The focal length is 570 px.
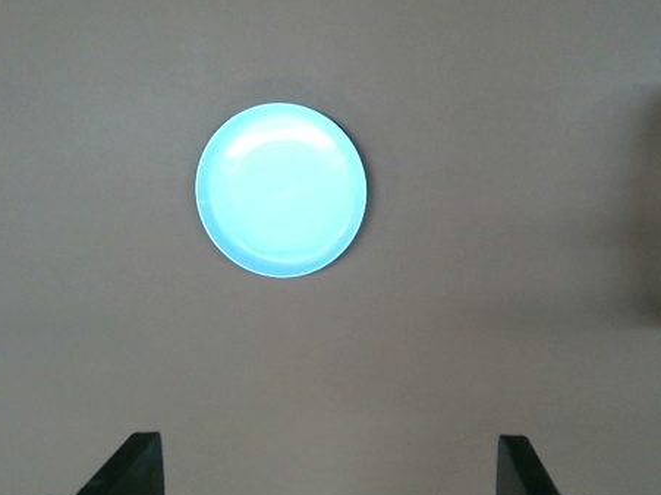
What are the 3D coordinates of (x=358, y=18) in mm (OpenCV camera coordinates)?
(29, -238, 590)

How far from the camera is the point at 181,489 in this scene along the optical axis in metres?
0.70

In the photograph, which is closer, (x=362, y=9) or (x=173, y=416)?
(x=362, y=9)

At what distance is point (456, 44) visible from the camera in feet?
1.90

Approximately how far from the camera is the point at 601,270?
59.0 cm

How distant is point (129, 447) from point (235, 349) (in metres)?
0.52

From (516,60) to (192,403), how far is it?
52.7 cm

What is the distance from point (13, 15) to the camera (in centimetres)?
64.2

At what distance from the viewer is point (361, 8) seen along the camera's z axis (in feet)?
1.93

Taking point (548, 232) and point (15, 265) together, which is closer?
point (548, 232)

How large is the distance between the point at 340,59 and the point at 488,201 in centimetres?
21.7

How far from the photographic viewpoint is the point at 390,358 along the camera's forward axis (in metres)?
0.64

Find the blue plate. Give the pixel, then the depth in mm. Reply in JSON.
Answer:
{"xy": [282, 189], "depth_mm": 621}

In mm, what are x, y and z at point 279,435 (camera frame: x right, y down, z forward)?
(-60, 221, 668)

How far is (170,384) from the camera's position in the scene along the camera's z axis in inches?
26.72

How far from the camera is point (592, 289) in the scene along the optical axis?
0.59 m

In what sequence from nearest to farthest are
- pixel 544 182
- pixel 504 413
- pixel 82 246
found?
pixel 544 182 < pixel 504 413 < pixel 82 246

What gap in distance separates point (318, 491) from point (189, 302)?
270 mm
